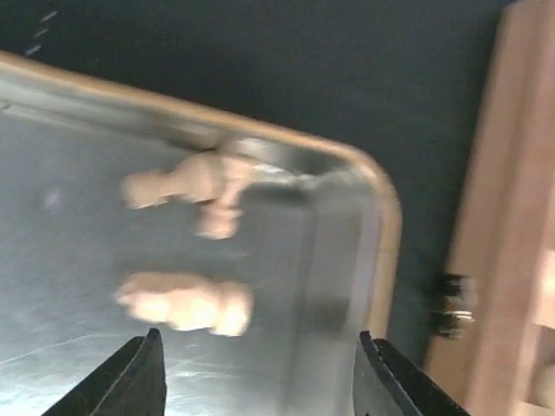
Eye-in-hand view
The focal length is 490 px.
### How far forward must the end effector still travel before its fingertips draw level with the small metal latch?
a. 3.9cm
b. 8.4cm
b.

